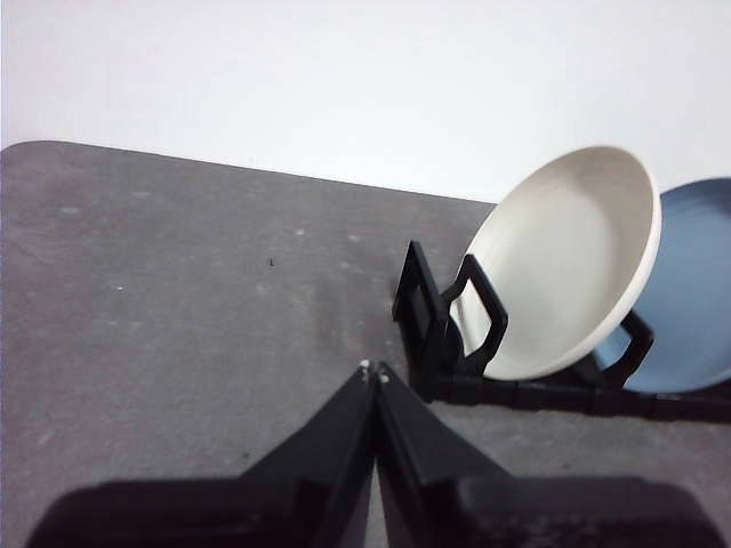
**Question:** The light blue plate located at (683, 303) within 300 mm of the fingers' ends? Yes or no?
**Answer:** no

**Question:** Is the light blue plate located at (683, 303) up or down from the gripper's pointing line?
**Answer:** down

